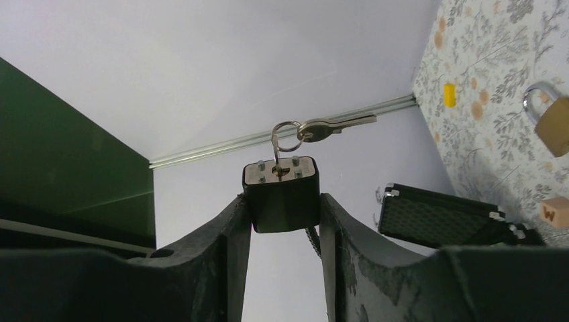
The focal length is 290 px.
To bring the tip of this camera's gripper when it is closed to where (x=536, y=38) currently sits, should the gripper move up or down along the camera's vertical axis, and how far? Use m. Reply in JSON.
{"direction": "up", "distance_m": 0.192}

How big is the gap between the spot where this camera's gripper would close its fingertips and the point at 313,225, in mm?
19

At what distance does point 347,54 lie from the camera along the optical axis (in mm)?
734

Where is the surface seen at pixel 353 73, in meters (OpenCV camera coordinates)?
(0.184, -0.253, 0.807)

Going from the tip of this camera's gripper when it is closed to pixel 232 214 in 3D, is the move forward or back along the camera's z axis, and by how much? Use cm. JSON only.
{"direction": "back", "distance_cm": 3.7}

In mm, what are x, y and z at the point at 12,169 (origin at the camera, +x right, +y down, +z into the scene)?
(-1290, 24, 1348)

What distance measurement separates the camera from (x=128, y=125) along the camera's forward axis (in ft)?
2.824

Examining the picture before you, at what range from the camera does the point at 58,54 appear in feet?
1.999

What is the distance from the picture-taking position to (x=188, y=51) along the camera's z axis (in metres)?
0.652

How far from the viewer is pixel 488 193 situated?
1.978 ft

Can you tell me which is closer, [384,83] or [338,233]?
[338,233]

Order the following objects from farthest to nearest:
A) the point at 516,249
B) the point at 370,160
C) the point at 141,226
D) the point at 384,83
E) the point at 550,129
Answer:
the point at 141,226 > the point at 370,160 > the point at 384,83 > the point at 550,129 > the point at 516,249

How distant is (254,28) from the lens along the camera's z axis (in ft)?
2.045

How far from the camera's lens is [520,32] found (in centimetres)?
42.2

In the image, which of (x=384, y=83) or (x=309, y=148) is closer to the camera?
(x=384, y=83)

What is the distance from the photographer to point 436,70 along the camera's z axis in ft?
2.322

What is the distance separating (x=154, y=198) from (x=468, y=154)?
0.959m

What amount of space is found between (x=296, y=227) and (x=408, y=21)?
2.284ft

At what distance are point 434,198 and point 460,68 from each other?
0.937ft

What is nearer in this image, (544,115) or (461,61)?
(544,115)

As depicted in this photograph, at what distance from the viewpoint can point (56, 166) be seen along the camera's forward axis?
141.0 centimetres

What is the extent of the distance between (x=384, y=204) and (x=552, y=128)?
0.309 metres

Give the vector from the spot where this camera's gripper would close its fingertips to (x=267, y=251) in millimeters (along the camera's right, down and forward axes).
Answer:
(-59, 244, 719)

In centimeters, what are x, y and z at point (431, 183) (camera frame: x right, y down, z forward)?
(43.1, 5.7, 86.2)

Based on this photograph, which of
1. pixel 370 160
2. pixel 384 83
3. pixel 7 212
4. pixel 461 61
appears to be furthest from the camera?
pixel 7 212

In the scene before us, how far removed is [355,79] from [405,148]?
0.280 metres

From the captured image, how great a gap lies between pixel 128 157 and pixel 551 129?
162.1cm
